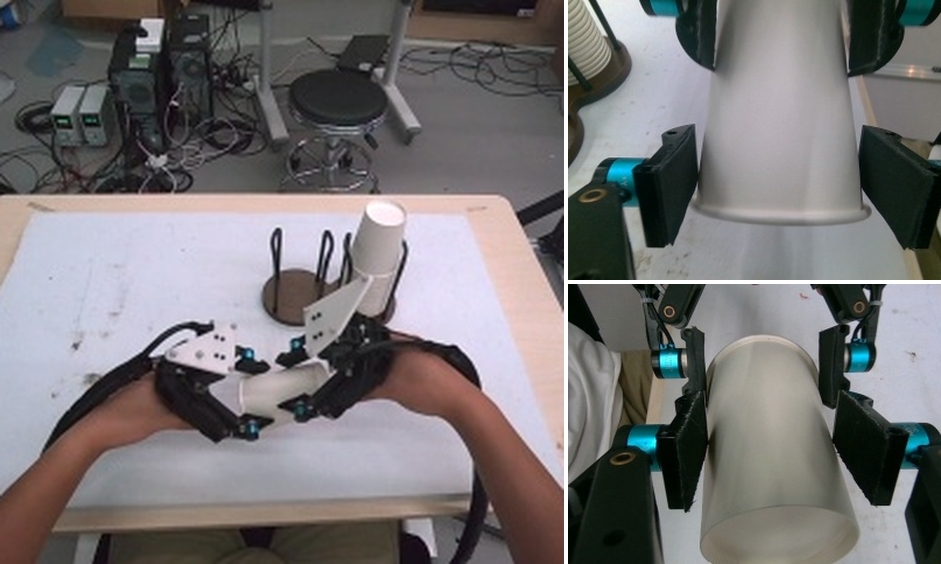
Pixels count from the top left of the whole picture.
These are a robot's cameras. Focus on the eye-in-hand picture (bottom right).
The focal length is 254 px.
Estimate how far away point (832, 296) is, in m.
0.119
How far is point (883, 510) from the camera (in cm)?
20.8
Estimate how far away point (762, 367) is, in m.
0.106
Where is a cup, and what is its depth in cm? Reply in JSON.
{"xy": [765, 446], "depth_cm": 8.0}
